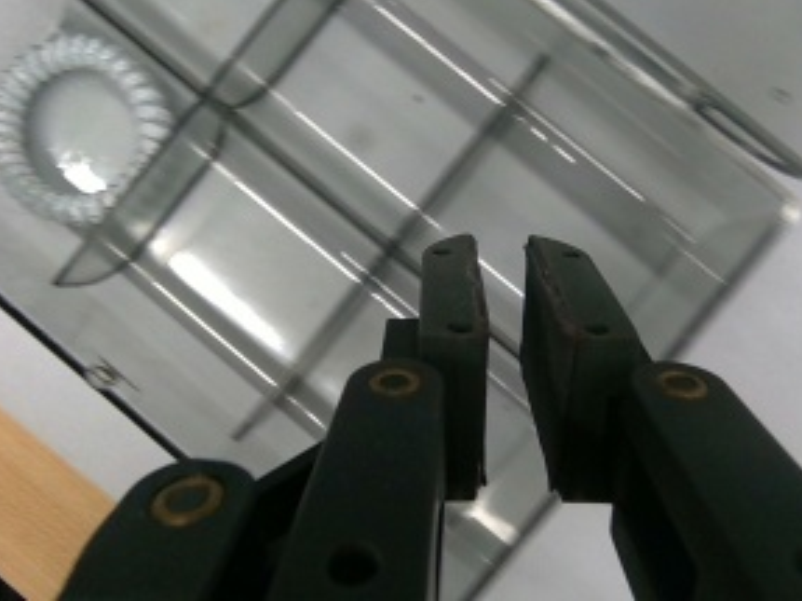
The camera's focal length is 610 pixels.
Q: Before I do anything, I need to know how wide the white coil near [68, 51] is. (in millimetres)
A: 47 millimetres
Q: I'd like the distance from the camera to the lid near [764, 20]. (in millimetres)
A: 164 millimetres
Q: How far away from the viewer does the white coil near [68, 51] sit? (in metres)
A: 0.171 metres
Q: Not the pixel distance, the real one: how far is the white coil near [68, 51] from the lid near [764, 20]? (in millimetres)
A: 194 millimetres
